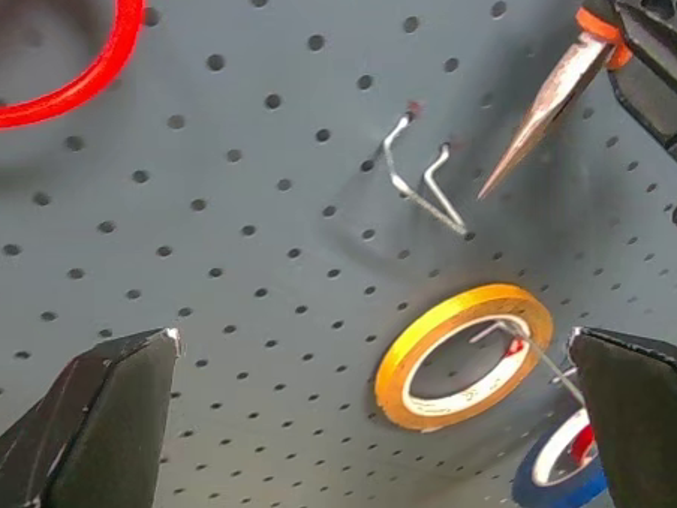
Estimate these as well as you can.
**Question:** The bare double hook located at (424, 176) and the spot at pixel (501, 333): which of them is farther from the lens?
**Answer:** spot at pixel (501, 333)

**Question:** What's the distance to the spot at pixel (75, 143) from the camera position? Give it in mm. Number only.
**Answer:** 194

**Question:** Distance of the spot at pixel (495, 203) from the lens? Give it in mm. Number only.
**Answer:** 269

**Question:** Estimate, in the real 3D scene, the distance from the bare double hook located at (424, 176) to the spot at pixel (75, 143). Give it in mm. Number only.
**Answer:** 132

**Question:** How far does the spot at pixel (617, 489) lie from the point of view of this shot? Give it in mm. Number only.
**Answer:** 90

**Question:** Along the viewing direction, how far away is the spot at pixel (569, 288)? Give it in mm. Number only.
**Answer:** 325

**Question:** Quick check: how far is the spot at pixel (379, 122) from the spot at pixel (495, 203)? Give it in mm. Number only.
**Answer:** 75

